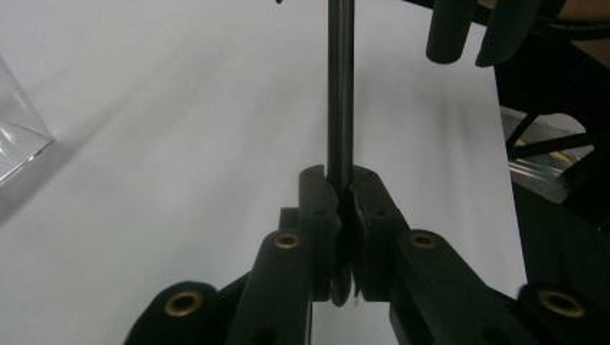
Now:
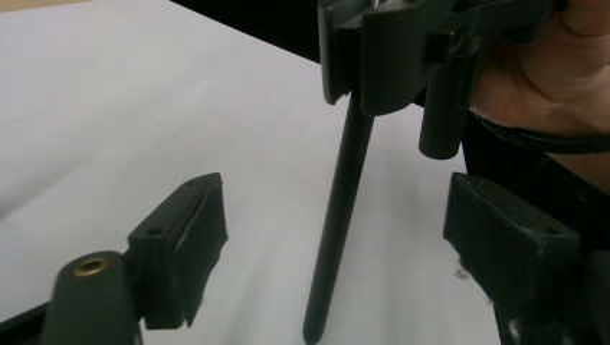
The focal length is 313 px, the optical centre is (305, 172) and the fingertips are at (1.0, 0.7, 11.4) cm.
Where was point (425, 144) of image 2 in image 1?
[431, 48]
